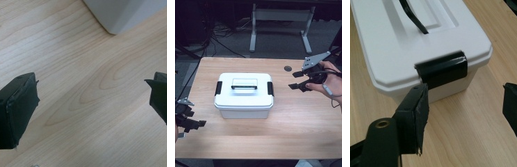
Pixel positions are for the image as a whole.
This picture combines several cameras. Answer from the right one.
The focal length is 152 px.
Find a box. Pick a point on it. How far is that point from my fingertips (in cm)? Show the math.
Where the fingertips would meet: pixel (465, 92), depth ≈ 11.2 cm
Box: pixel (410, 42), depth ≈ 21.3 cm
Ahead = object depth − fingertip depth = 21.3 − 11.2 = 10.1 cm
Right of the fingertips ≈ -6.9 cm
Down from the fingertips ≈ -6.5 cm
Total distance = √(ahead² + right² + down²) = √(10.1² + (-6.9)² + (-6.5)²) = 13.9 cm
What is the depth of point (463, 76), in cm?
21.7
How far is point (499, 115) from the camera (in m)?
0.327
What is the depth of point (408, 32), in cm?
22.0
